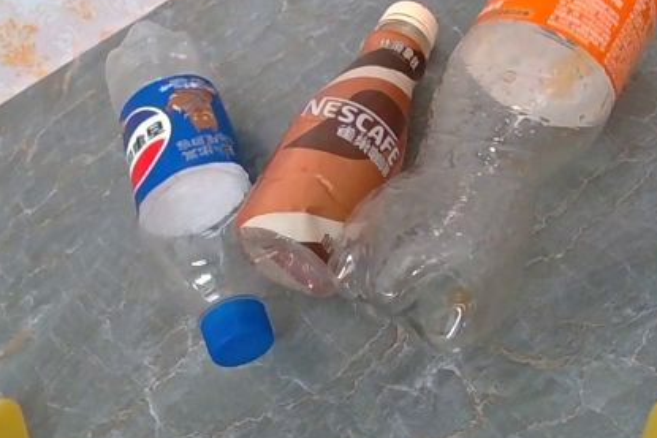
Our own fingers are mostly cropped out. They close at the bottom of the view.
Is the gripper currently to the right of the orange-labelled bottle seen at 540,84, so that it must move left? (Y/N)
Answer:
N
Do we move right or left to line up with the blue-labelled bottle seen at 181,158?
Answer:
left
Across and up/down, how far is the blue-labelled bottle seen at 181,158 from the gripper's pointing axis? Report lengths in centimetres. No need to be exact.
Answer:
8 centimetres left; 5 centimetres down.
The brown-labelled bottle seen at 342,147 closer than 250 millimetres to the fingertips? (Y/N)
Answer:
Y
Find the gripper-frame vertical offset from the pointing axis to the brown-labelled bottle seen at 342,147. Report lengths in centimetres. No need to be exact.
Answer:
3 centimetres down.
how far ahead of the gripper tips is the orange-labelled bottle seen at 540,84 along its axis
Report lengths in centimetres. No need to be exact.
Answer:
Approx. 16 centimetres.
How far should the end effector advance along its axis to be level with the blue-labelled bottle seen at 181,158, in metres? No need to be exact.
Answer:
About 0.22 metres.
